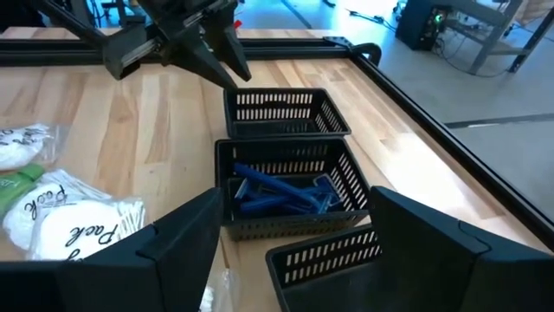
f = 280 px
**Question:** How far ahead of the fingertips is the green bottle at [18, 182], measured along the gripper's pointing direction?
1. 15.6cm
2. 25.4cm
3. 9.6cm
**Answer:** 1

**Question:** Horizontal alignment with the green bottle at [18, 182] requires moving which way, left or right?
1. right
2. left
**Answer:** 2

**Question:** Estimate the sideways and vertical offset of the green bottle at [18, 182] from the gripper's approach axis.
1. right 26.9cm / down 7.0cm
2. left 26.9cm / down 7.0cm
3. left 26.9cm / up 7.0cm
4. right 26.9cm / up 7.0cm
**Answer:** 2

